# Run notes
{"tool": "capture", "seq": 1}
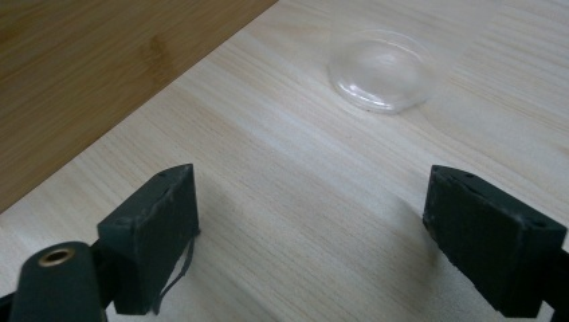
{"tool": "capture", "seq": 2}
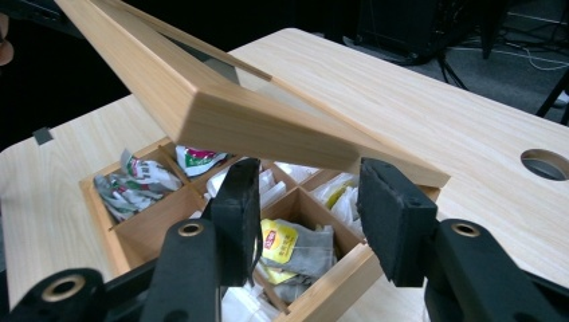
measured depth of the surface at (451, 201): 30.6 cm
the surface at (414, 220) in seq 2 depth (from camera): 7.0 cm
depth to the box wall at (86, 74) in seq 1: 10.1 cm
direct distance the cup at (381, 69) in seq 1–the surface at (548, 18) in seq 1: 12.3 cm
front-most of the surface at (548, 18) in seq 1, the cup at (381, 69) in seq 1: the cup at (381, 69) in seq 1
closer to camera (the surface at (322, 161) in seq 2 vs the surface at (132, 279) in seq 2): the surface at (132, 279) in seq 2
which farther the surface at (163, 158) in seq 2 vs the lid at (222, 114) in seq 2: the surface at (163, 158) in seq 2
